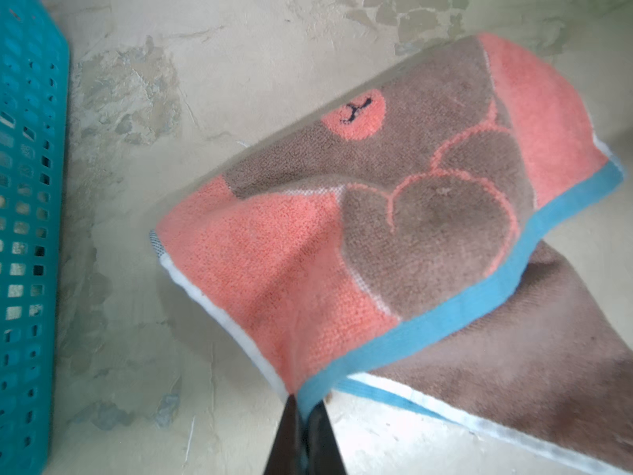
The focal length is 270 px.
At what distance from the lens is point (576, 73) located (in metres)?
0.17

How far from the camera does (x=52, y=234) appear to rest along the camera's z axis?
0.16 metres

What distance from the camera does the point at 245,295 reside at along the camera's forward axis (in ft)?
0.46

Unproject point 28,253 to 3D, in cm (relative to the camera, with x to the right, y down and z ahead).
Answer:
(-16.4, 0.9, 14.4)

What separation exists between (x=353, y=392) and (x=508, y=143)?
147 mm

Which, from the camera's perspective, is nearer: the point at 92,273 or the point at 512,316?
the point at 512,316

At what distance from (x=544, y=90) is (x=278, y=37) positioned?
170mm

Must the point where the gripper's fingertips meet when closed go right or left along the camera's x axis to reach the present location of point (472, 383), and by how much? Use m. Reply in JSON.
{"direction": "right", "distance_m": 0.089}

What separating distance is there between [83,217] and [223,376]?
0.14 m

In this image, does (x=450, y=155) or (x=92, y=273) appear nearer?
(x=450, y=155)

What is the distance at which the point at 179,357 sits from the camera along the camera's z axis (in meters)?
0.16

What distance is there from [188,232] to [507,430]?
20.0 centimetres

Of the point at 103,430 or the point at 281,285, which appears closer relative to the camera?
the point at 281,285

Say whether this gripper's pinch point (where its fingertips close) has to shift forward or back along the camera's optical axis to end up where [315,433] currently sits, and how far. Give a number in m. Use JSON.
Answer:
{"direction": "back", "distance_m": 0.024}

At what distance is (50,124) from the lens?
16.5 centimetres

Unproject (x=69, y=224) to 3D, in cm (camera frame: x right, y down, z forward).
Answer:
(-16.9, -0.8, 17.5)

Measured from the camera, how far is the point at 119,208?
17.5cm

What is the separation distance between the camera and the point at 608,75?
0.17 m

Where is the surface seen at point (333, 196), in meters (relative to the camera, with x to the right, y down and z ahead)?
(0.008, -0.020, 0.137)

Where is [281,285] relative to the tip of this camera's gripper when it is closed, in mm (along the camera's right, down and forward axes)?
(-14, -25, 39)

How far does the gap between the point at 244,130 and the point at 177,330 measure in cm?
12.9

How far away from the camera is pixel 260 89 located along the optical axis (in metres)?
0.18

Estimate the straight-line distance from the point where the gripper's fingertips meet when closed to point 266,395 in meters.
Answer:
0.08

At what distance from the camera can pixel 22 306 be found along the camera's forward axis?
13.9 cm

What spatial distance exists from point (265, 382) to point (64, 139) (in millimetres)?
213
